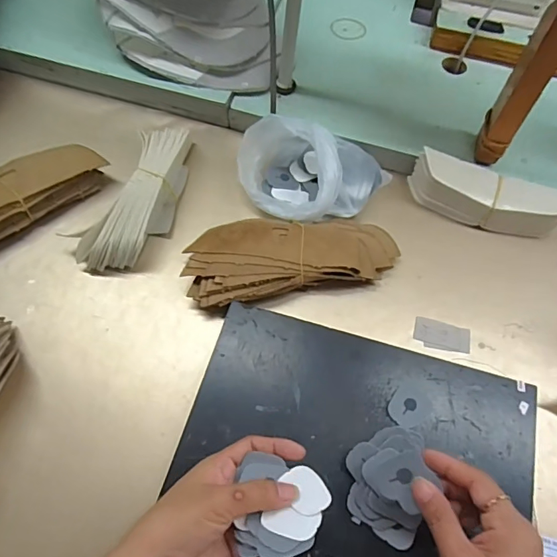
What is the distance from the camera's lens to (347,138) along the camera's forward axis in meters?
0.556

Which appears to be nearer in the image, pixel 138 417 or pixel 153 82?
pixel 138 417

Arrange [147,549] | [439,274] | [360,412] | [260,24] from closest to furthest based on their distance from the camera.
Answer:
[147,549], [360,412], [439,274], [260,24]

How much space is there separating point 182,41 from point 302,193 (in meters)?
0.228

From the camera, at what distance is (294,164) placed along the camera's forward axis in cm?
55.8

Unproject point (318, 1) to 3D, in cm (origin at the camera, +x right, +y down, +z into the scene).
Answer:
(5.7, -38.8, 66.5)

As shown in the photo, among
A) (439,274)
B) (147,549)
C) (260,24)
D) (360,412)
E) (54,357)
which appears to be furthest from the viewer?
(260,24)

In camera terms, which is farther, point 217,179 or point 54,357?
point 217,179

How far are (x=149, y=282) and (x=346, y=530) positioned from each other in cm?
30.0

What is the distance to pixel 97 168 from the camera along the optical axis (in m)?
0.528

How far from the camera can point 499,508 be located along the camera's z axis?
29.8cm

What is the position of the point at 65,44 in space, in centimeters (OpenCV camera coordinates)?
(-27.4, -30.1, 61.4)

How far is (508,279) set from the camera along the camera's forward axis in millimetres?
513

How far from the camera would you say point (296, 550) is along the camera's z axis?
1.006 ft

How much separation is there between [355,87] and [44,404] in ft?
1.662

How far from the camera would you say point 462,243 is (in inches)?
20.80

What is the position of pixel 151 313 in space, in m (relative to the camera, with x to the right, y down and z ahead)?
(-0.129, 0.036, 0.478)

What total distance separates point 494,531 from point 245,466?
0.578 feet

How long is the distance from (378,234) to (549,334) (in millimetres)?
206

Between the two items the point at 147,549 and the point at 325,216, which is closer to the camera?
the point at 147,549

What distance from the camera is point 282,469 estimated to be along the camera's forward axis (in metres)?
0.355

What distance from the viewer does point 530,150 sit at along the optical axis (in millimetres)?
560

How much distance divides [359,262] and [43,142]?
421mm
